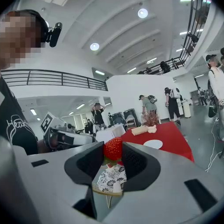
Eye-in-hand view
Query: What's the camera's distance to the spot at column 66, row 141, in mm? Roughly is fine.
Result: 153 millimetres.
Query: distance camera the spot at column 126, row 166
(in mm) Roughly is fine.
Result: 90 millimetres.
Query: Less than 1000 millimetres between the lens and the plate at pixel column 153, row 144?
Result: Yes.
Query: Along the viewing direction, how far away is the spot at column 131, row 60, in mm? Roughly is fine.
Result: 5150 millimetres.
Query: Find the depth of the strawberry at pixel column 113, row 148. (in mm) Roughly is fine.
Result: 102 millimetres.
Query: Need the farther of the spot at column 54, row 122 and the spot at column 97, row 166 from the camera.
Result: The spot at column 54, row 122.
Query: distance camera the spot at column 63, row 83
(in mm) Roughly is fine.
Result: 2557 millimetres.
